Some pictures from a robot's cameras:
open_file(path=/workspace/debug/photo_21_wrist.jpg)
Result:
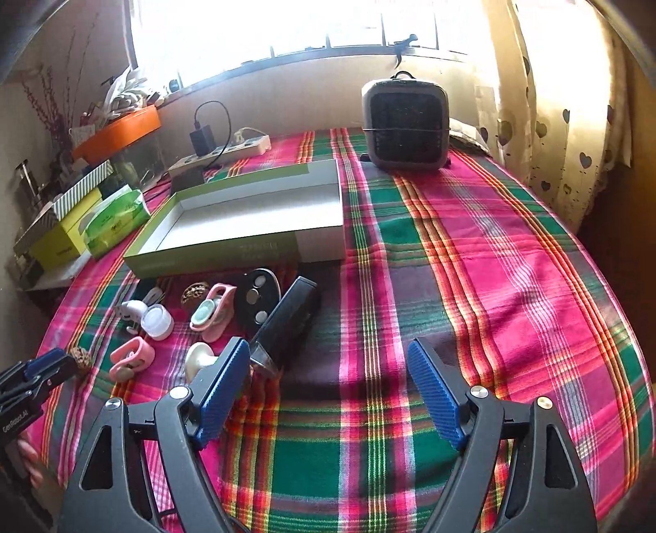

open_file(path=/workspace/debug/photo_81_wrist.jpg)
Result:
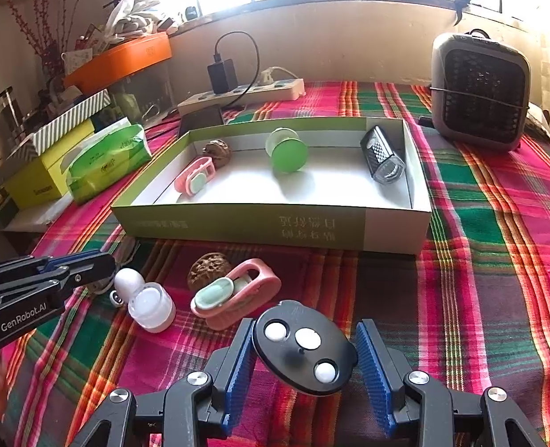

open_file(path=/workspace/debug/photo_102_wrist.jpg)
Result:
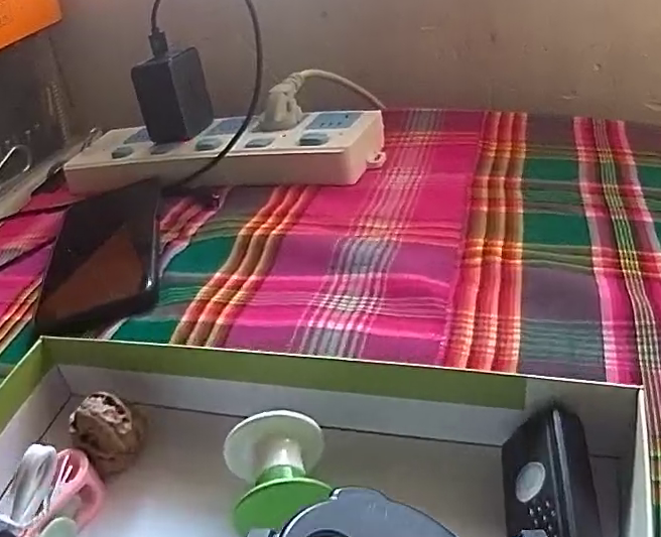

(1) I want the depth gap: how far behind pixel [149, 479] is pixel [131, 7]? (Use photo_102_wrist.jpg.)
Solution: Pixel [131, 7] is farther by 13.4 in.
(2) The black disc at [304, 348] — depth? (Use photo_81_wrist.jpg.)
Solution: I'd estimate 3.8 in.
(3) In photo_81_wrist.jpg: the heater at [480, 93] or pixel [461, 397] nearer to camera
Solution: Pretty sure it's pixel [461, 397].
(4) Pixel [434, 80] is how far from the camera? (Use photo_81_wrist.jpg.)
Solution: 9.4 in.
